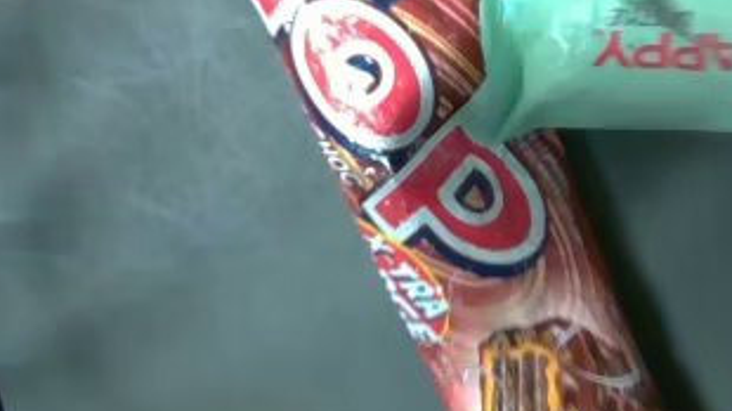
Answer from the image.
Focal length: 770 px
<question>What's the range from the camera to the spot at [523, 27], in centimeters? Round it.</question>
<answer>14</answer>
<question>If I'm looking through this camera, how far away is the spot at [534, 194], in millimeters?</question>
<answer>152</answer>
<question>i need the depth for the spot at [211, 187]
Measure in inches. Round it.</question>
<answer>7</answer>
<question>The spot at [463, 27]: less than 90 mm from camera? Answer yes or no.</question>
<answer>no</answer>
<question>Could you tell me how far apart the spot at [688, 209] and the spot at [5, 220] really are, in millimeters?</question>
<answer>157</answer>
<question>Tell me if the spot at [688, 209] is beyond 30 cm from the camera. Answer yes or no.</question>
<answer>no</answer>
